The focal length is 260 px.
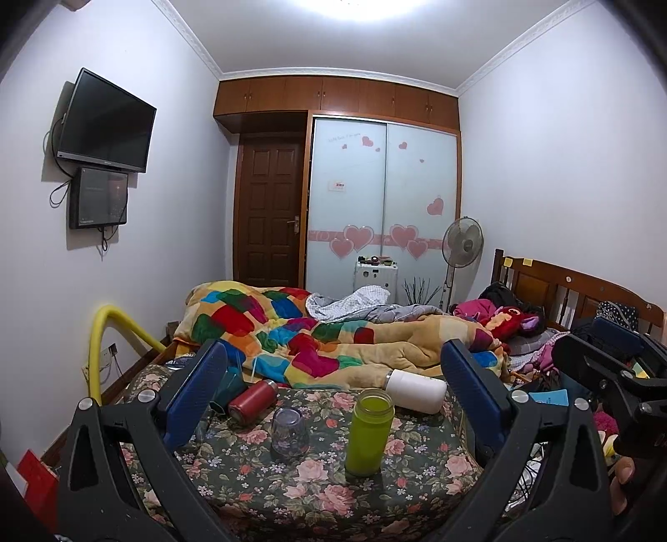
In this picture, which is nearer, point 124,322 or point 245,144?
point 124,322

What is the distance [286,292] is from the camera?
1.393m

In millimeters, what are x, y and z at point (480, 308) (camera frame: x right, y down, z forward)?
(936, 252, 1433)

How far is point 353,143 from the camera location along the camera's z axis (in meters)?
2.232

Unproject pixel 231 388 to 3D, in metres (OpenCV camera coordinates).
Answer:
(-0.222, 0.259, 0.481)

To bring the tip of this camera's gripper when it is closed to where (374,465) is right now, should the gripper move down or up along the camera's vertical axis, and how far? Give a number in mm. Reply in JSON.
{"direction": "down", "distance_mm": 294}

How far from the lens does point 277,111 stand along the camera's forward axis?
212.0 centimetres

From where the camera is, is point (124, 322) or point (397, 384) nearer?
point (397, 384)

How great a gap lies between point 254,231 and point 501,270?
2.611 meters

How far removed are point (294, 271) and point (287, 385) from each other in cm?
234.2

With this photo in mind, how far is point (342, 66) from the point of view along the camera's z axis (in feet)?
6.367

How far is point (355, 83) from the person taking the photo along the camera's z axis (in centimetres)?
206.2

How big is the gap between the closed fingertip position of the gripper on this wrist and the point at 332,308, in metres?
1.189

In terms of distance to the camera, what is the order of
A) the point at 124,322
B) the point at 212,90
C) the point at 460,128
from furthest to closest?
the point at 460,128 → the point at 212,90 → the point at 124,322

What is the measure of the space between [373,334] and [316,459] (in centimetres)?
67.1

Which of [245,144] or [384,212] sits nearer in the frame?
[384,212]

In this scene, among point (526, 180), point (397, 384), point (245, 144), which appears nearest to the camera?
point (397, 384)

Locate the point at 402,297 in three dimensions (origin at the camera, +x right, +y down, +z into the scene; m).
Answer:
(0.665, 0.276, 2.444)

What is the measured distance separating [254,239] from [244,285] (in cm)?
184.7

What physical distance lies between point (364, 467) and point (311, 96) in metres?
2.675

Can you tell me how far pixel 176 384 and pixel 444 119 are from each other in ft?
9.455

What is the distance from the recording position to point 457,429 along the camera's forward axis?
0.431 metres

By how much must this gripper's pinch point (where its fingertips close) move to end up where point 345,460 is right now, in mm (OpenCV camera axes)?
(21, 297, 223)

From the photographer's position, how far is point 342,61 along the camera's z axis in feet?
5.991

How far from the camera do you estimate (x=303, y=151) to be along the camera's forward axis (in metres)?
2.783

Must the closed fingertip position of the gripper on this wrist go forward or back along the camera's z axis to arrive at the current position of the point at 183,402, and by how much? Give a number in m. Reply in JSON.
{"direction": "back", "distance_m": 0.057}

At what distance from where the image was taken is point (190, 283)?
2.106 meters
